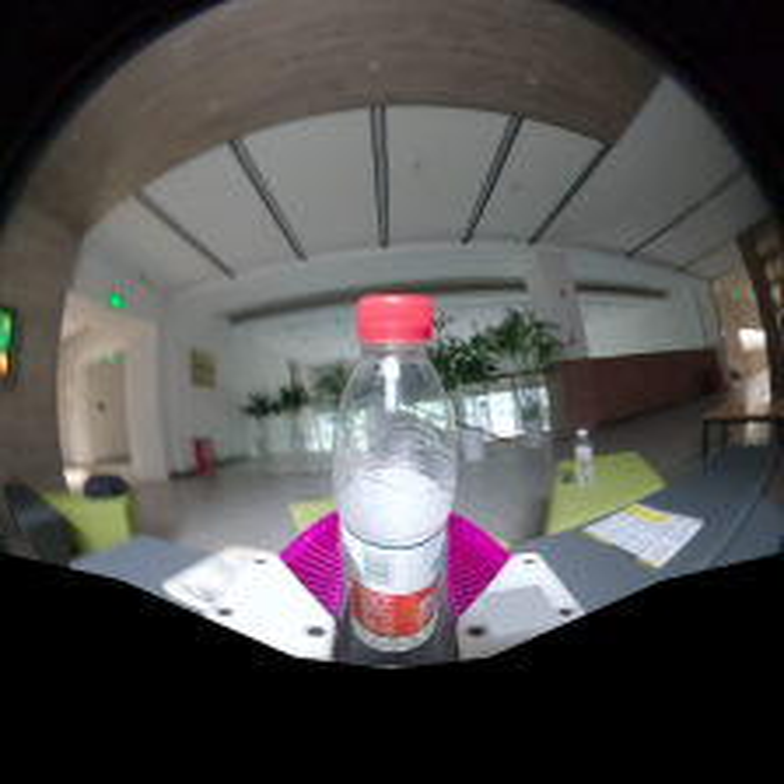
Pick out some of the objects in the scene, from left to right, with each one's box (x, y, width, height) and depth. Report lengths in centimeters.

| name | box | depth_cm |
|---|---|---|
| framed wall picture | [192, 350, 25, 38] | 505.8 |
| red box | [192, 438, 22, 34] | 453.1 |
| green potted plant | [242, 388, 38, 67] | 624.0 |
| green potted plant | [276, 382, 36, 73] | 611.0 |

